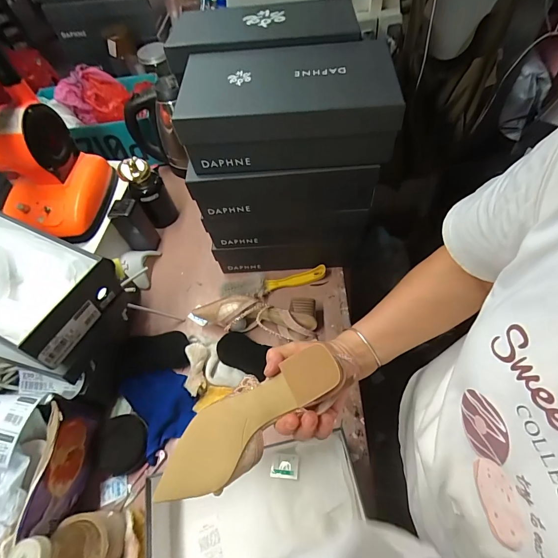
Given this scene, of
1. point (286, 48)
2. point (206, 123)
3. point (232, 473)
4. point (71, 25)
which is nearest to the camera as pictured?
point (232, 473)

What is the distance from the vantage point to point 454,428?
303mm

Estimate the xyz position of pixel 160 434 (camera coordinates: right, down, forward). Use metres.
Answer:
(-0.202, 0.265, 0.587)

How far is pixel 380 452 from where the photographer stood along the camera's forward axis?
107.8cm

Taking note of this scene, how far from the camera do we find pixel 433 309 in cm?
40.0

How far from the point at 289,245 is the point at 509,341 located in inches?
19.03

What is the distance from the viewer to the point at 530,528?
225 millimetres

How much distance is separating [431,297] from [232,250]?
41.5cm

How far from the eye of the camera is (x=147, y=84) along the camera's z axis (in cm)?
94.2

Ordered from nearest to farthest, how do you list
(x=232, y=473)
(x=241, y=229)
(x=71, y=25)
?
(x=232, y=473), (x=241, y=229), (x=71, y=25)

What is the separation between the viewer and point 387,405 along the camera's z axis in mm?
1148

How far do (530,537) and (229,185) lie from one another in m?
0.508

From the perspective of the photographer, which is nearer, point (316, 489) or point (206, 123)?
point (206, 123)

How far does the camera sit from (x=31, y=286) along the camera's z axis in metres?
0.538

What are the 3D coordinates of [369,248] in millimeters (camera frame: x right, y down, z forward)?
(327, -113, 1225)

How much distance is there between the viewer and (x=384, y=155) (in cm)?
48.8

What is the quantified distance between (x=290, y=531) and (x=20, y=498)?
1.197 ft

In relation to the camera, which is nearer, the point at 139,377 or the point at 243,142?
the point at 243,142

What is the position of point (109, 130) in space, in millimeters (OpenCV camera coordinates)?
(-423, -372, 862)

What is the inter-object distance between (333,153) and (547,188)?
301 mm

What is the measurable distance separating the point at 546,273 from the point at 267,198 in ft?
1.353

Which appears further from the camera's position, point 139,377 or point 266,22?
point 139,377

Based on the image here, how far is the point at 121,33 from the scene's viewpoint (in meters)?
0.960
